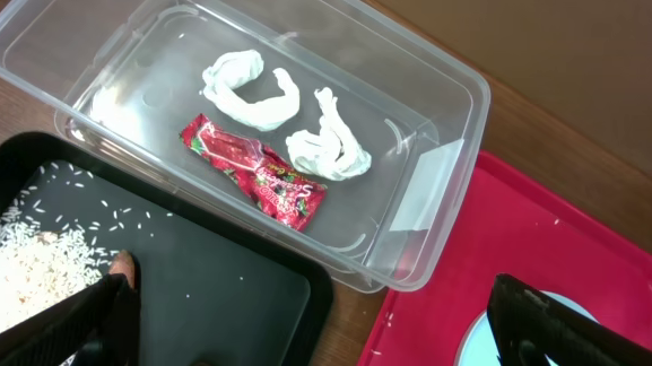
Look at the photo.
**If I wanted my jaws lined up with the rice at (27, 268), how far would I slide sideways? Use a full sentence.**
The TCP must translate sideways to align with the rice at (27, 268), by 8.5 inches to the left.

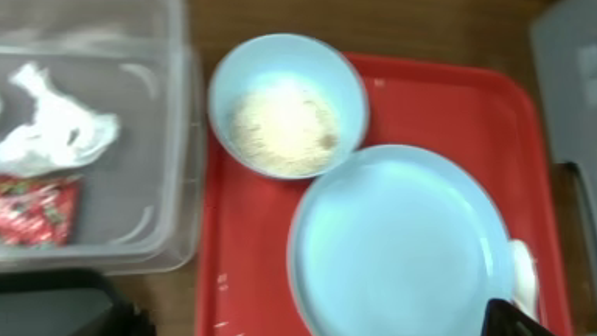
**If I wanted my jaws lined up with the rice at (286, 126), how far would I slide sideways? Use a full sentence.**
The TCP must translate sideways to align with the rice at (286, 126), by 0.9 inches to the left.

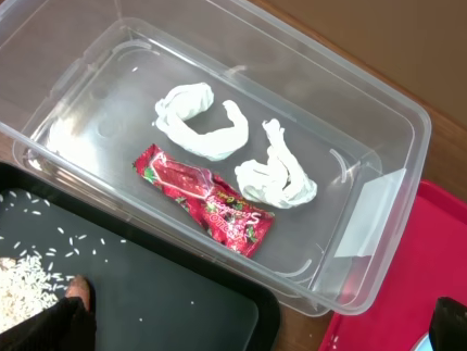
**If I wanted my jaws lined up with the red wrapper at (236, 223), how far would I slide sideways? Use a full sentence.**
The TCP must translate sideways to align with the red wrapper at (236, 223), by 0.9 inches to the left.

